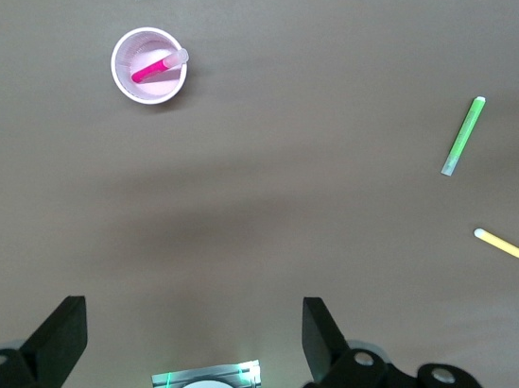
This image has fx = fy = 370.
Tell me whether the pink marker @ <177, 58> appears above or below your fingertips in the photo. above
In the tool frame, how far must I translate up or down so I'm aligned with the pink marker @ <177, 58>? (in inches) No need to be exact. 7 in up
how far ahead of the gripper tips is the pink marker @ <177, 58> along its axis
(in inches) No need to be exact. 11 in
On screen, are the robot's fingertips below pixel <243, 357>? no
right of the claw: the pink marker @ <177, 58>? no
